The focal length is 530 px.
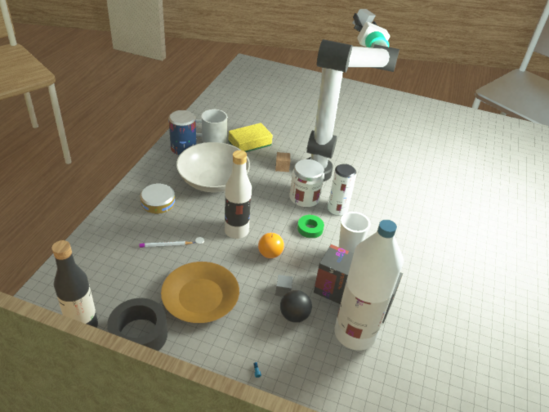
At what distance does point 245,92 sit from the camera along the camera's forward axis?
5.906 ft

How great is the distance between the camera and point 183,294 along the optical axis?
114.9 cm

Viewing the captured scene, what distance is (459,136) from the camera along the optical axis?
5.583ft

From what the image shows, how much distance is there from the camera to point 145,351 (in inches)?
26.04

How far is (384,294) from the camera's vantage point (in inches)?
38.22

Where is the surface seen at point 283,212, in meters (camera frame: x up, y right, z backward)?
(-0.016, 0.024, -1.375)

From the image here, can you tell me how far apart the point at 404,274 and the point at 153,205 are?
2.052ft

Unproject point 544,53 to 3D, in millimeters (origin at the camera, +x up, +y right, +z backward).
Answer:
(727, 1288, -2570)

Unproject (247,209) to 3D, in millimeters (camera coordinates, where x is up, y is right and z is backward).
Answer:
(-9, -62, -1245)

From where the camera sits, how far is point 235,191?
1.196 meters

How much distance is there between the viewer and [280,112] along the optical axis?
1726 mm

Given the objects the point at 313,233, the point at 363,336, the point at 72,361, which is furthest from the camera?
the point at 313,233

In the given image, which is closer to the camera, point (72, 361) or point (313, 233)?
point (72, 361)

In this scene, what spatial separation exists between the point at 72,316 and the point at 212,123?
2.286 ft

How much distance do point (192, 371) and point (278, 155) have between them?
91.6 centimetres

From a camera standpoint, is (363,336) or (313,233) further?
(313,233)

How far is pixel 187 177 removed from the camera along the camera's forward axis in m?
1.419

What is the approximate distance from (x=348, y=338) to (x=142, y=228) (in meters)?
0.559

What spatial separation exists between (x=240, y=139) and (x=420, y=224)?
55.0 centimetres

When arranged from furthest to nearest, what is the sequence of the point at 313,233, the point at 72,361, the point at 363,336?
the point at 313,233 → the point at 363,336 → the point at 72,361

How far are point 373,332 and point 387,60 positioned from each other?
746 mm

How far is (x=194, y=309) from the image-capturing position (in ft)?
3.685
